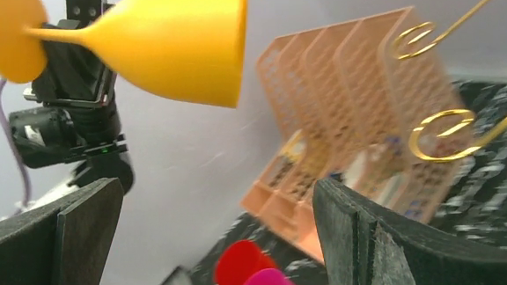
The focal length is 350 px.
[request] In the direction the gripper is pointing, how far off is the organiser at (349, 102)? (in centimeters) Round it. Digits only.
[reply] 31
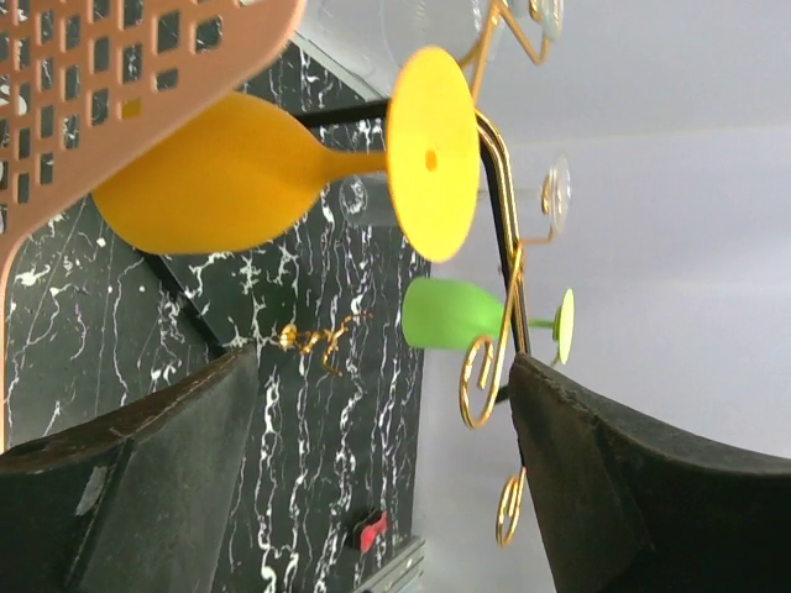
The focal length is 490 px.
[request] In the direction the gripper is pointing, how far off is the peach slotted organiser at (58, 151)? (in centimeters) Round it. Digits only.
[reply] 9
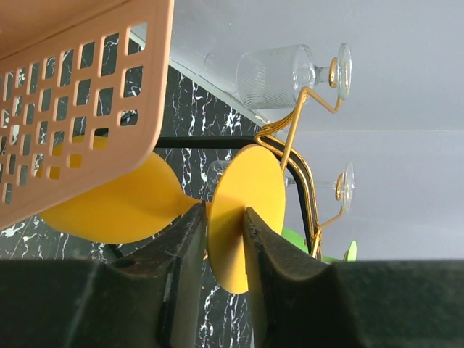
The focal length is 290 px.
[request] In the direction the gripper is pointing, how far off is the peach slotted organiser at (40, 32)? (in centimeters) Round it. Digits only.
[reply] 10
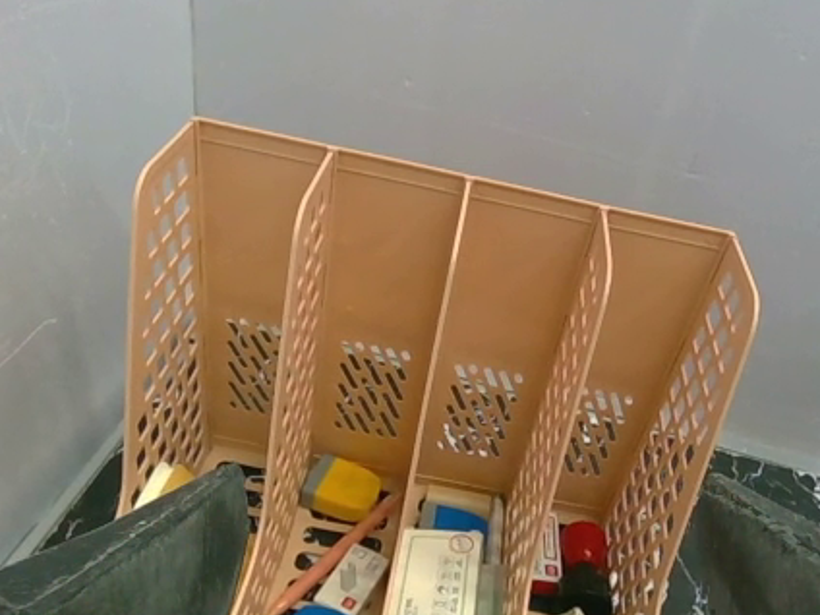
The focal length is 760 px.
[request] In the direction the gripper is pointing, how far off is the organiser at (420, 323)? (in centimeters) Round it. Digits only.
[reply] 28
